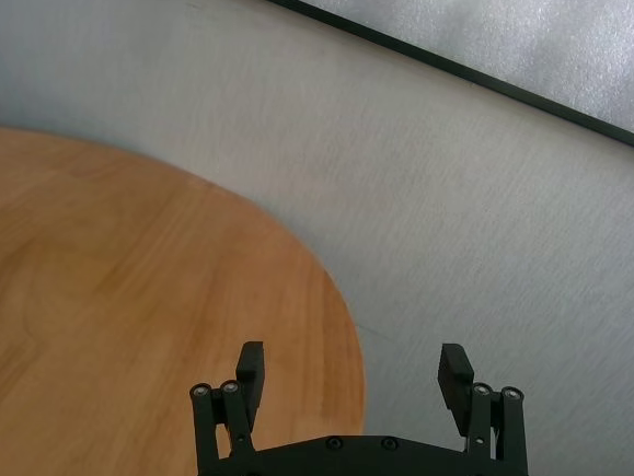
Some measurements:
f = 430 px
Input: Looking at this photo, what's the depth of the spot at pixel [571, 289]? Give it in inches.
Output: 20.5 in.
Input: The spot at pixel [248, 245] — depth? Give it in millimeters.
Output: 487 mm.
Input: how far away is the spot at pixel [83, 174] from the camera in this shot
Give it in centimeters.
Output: 50.6 cm.
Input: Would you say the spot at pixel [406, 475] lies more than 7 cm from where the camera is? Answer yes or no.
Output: Yes.
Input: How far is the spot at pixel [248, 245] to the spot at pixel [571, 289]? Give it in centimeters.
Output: 39.3 cm.
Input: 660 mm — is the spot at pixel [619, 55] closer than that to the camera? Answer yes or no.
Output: Yes.
